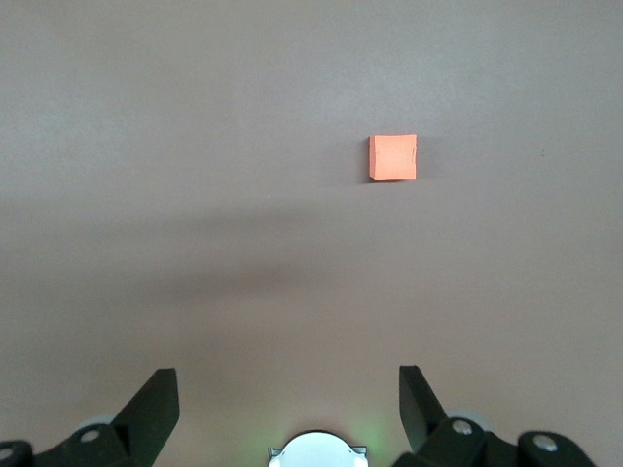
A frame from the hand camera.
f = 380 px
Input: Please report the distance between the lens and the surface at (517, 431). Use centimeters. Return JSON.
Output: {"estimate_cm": 69.0}
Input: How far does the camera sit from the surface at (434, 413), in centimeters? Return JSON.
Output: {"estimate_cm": 11.5}
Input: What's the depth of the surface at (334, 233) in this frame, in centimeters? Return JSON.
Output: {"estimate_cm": 61.8}
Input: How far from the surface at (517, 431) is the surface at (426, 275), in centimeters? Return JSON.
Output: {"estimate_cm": 35.6}
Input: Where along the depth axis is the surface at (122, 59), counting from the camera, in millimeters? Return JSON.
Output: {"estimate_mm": 568}
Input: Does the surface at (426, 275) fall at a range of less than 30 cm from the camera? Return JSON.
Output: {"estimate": false}
